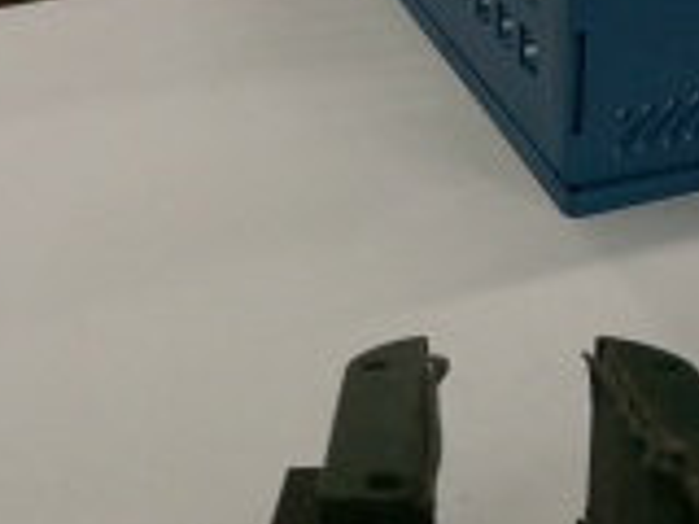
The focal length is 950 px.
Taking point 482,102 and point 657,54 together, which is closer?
point 657,54

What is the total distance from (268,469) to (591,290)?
85mm

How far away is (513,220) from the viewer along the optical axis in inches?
9.39

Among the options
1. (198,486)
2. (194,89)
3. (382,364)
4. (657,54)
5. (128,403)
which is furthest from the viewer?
(194,89)

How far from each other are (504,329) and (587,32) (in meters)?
0.07

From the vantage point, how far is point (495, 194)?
0.818 feet

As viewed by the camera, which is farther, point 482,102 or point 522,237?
point 482,102

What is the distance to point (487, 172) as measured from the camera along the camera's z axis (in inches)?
10.15

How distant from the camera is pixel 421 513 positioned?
7.3 centimetres

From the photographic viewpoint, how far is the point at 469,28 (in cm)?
28.5

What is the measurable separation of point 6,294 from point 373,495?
0.595ft

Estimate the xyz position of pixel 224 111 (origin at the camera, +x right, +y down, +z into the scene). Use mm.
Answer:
(-37, -46, 303)

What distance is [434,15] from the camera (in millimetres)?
322

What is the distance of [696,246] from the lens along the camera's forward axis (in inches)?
8.71

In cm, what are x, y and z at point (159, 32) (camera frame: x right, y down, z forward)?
(-6.7, -8.2, 36.0)

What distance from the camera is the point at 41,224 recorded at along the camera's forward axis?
0.26 m

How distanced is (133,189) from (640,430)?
0.20m

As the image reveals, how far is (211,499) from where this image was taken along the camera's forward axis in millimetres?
175

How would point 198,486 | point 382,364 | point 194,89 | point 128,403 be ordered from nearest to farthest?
point 382,364 < point 198,486 < point 128,403 < point 194,89

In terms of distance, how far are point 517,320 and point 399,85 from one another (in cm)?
12.4

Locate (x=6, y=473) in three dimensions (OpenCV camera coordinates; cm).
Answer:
(-6.5, 4.1, 18.5)

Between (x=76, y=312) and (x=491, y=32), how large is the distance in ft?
0.44

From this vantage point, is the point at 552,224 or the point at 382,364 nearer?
the point at 382,364
